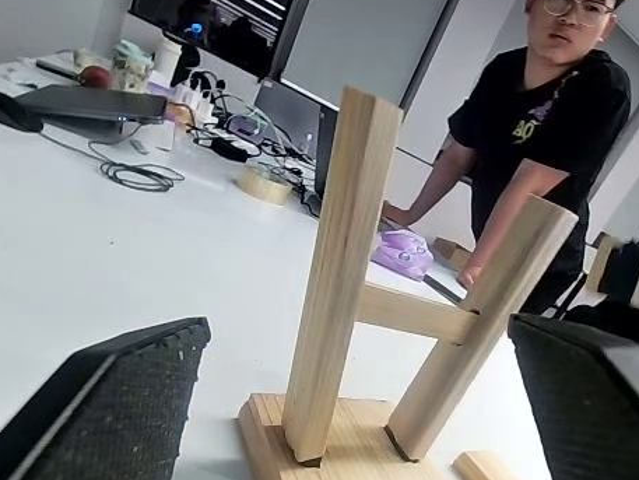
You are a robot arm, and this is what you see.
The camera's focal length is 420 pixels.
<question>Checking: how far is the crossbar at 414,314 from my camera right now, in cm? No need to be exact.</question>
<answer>Depth: 27 centimetres.</answer>
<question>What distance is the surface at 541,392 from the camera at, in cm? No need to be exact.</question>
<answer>8 centimetres or so.</answer>
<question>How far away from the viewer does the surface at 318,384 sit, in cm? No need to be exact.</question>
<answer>Close to 24 centimetres.</answer>
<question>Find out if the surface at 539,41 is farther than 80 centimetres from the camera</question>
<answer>yes</answer>
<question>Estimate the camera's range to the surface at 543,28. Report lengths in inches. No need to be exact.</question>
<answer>Roughly 37 inches from the viewpoint.</answer>
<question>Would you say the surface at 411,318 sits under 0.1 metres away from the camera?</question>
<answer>no</answer>
